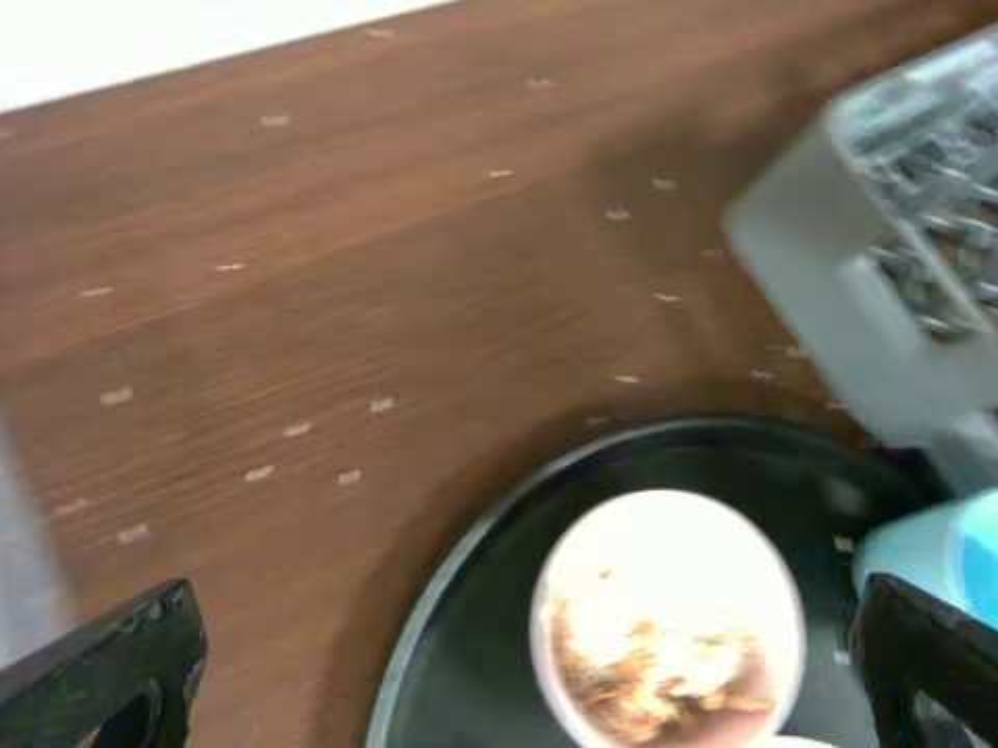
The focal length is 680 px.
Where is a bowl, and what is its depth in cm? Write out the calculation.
Location: (668, 626)
Edges: (531, 618), (803, 618)
Apparent size = 803 - 531 = 272 px
Real size ≈ 12.4 cm
Distance = focal length · real size / apparent size = 680 · 12.4 / 272 = 31.0 cm
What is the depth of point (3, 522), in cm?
30.4
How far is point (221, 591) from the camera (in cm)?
31.3
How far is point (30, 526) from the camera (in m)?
0.31
